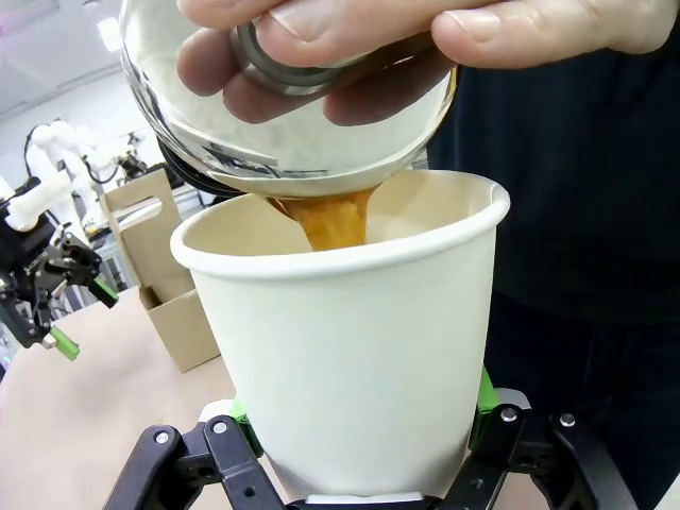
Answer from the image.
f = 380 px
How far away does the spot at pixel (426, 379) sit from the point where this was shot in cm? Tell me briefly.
Depth: 7.9 cm.

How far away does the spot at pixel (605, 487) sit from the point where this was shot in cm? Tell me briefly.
Depth: 6.4 cm.

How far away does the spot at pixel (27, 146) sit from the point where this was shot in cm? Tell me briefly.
Depth: 146.2 cm.

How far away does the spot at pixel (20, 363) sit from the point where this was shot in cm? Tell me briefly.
Depth: 52.0 cm.

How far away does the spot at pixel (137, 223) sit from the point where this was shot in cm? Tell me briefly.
Depth: 42.7 cm.

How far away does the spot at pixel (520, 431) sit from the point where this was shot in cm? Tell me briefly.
Depth: 9.1 cm.

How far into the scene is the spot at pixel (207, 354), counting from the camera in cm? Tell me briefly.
Estimated at 44.2 cm.

